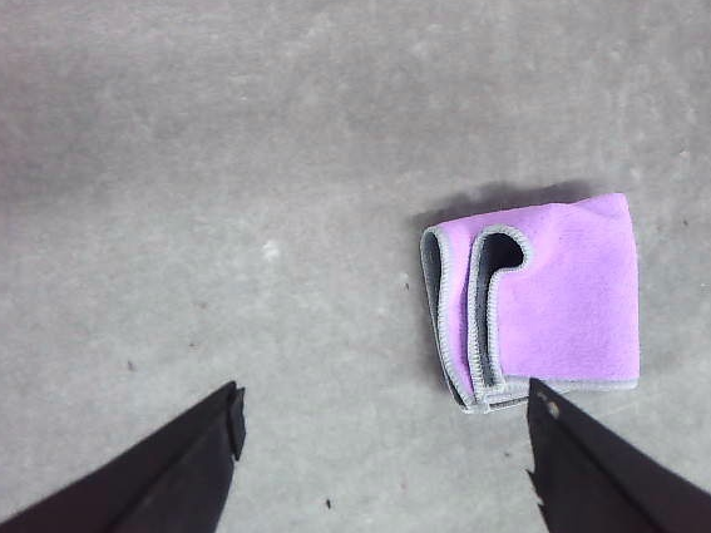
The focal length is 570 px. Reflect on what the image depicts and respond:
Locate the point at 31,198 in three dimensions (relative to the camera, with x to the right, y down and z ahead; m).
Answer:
(-0.146, -0.031, 0.267)

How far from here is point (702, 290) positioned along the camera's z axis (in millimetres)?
396

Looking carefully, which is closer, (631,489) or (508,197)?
(631,489)

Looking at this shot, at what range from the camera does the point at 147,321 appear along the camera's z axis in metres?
0.281

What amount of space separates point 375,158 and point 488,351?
126 millimetres

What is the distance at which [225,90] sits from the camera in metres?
0.295

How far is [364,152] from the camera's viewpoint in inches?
12.53

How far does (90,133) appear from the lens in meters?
0.275

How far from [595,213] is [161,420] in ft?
0.882

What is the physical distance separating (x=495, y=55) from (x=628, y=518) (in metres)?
0.317

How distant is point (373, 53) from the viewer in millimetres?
321

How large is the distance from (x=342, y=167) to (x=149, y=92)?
0.102m

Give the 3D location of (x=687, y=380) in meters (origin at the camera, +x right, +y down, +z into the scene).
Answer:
(0.233, 0.080, 0.391)

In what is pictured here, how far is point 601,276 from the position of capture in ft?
1.139

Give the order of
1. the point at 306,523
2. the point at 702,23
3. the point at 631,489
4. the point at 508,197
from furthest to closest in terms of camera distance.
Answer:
the point at 702,23, the point at 508,197, the point at 306,523, the point at 631,489

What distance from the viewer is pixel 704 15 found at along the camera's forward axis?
0.404 metres

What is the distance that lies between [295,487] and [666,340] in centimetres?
26.7

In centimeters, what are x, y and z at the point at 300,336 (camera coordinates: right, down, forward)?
(-2.9, 3.7, 30.5)

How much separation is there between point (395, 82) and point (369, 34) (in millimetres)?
30

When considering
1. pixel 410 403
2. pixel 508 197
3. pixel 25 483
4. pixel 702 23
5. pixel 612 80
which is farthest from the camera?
pixel 702 23

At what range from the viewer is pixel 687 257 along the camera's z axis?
1.287ft

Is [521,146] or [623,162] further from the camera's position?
[623,162]

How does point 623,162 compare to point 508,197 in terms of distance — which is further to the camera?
point 623,162
